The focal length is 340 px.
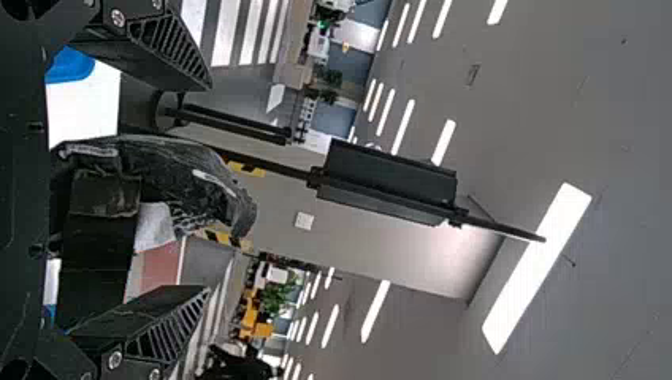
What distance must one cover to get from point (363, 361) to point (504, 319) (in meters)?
3.351

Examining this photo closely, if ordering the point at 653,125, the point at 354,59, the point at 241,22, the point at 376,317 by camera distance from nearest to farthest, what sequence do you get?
the point at 653,125 < the point at 241,22 < the point at 376,317 < the point at 354,59

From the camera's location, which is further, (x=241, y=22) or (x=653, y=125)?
(x=241, y=22)

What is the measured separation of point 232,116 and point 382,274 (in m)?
1.705

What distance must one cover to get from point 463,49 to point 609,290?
3.688 m

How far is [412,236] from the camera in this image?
2601 mm

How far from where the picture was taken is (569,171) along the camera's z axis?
2.166m

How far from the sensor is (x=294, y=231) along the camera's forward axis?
101.93 inches

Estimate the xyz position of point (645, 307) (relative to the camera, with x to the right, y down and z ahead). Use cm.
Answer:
(136.6, 53.1, 150.3)

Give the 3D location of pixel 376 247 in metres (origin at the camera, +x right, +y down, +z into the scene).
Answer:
(0.305, 0.459, 2.631)

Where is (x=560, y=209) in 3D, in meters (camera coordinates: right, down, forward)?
(1.404, 0.137, 2.137)

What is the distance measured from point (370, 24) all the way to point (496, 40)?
8317 millimetres

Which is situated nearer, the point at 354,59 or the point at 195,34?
the point at 195,34

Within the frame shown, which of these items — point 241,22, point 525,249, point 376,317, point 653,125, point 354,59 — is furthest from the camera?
point 354,59

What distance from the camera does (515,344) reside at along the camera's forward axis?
2.201 meters

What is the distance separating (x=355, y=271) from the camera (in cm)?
271.0

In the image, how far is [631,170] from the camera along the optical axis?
1.749 metres

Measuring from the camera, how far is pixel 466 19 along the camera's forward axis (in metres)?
4.680

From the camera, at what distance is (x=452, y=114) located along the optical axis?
429.0cm

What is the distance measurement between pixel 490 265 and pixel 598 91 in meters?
1.411

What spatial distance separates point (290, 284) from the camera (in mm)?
9757

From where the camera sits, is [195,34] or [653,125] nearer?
[653,125]

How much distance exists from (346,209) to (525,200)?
1.323 meters
